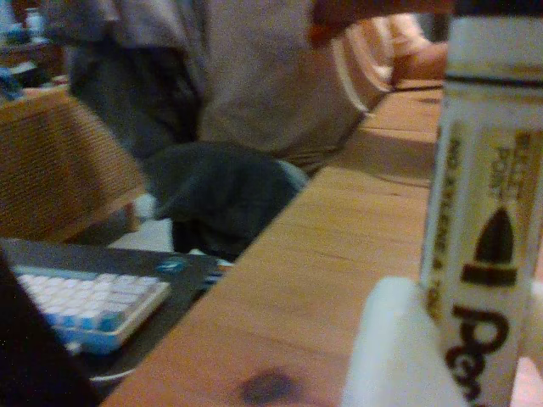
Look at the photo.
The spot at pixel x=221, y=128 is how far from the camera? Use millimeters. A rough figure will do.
Approx. 346mm.
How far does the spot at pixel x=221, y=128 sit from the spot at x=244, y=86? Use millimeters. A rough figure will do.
Approx. 74mm.
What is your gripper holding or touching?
A marker pen with a printed label.
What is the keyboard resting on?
A dark, flat surface
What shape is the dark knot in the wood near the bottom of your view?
It is roughly oval.
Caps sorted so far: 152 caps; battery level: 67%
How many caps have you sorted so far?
152 caps
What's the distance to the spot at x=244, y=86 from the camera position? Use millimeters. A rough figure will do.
Approx. 320mm.
